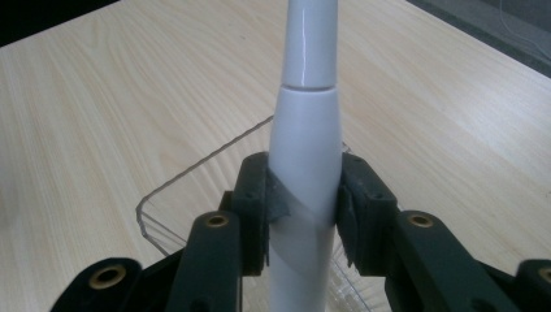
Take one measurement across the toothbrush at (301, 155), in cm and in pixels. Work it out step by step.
Actual span: about 2.2 cm
Opposite edges: (269, 155), (341, 155)
Span in pixels = 341 - 269 = 72 px
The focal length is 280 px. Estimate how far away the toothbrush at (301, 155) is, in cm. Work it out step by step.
Depth = focal length * actual span / span in pixels = 280 * 2.2 / 72 = 8.6 cm
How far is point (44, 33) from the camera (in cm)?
37.3
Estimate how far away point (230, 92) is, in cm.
29.7
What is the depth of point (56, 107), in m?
0.302
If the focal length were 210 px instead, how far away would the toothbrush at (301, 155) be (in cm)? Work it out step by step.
Depth = focal length * actual span / span in pixels = 210 * 2.2 / 72 = 6.4 cm
